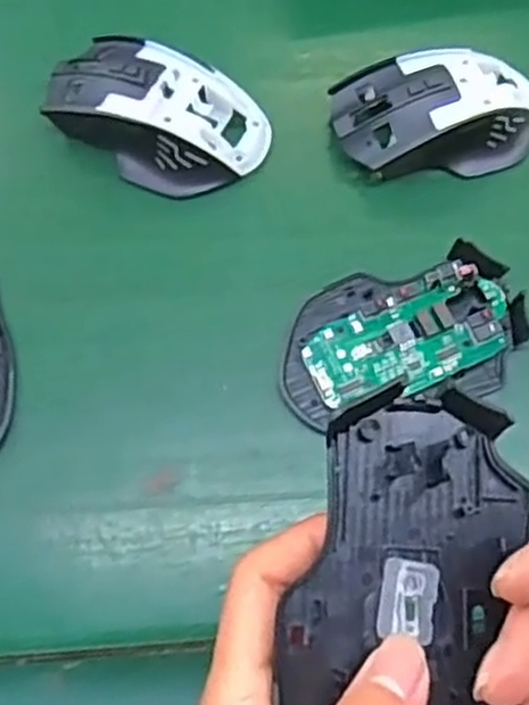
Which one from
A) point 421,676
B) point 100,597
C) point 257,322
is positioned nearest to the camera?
point 421,676

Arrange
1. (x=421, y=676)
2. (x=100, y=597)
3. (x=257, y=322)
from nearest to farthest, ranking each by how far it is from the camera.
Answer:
1. (x=421, y=676)
2. (x=100, y=597)
3. (x=257, y=322)

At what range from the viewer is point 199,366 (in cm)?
37.3

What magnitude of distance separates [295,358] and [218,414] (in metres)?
0.042

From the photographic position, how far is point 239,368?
14.62 inches

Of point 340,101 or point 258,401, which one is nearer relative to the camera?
point 258,401

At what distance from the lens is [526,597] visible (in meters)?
0.212

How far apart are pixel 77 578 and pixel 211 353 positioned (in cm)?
10.5

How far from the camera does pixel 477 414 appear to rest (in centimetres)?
25.2

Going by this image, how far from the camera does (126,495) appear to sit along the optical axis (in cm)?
35.4

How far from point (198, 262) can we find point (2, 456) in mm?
121

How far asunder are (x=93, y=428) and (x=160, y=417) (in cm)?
2.9

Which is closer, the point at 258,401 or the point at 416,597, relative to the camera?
the point at 416,597

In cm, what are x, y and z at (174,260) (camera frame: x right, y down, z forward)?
(-4.3, -4.6, 39.8)

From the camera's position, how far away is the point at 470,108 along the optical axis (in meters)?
0.387

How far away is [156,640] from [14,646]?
5.4 centimetres

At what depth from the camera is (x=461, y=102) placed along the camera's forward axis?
1.269 ft

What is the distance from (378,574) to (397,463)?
1.26 inches

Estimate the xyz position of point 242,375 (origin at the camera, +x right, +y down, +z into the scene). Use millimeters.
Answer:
(-9, 9, 370)

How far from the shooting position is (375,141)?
0.395 m

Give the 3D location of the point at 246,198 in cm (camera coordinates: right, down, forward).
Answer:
(-0.9, -8.0, 41.0)

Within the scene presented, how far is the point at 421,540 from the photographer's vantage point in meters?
0.246
